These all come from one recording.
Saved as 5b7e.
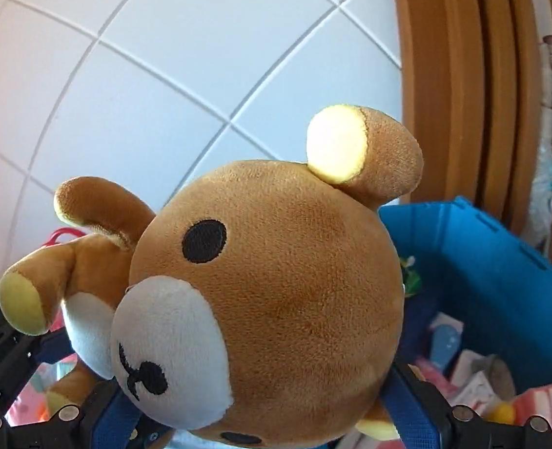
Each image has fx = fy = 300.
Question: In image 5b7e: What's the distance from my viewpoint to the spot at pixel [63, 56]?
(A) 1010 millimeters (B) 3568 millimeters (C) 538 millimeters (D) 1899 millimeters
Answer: (C)

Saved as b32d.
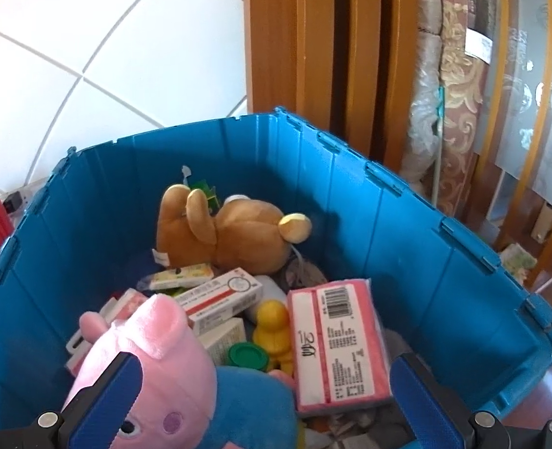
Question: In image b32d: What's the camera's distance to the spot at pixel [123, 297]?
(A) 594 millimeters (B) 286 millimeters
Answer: (B)

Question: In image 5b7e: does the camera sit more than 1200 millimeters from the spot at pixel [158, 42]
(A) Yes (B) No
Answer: (B)

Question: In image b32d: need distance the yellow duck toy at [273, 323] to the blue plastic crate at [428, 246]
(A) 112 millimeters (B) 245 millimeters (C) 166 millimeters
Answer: (C)

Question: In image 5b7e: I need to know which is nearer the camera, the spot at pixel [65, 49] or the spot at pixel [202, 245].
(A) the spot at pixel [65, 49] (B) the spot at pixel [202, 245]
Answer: (B)

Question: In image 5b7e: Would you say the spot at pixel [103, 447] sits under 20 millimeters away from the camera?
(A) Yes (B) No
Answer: (B)

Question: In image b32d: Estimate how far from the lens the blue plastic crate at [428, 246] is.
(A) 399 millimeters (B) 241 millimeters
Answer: (B)

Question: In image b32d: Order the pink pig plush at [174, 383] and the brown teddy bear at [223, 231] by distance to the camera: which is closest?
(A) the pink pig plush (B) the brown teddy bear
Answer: (A)

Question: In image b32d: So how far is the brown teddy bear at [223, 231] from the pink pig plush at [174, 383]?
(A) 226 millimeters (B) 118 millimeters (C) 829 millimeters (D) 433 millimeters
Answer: (A)

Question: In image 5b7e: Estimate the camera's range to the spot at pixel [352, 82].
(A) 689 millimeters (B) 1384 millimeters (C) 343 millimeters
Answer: (A)

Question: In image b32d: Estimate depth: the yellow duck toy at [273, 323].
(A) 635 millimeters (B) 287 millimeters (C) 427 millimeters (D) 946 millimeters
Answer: (B)

